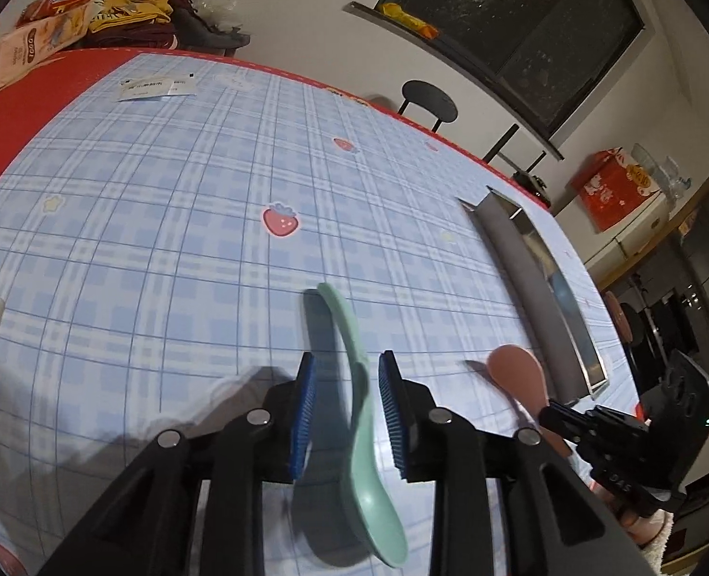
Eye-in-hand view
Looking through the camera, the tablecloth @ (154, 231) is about 13.6 cm away.
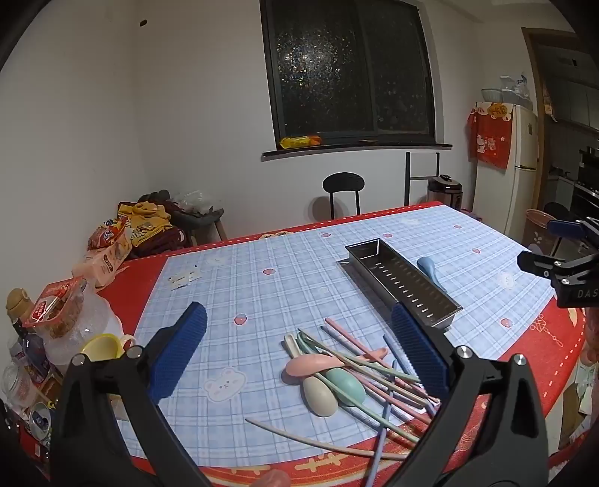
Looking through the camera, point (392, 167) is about 154.2 cm away.
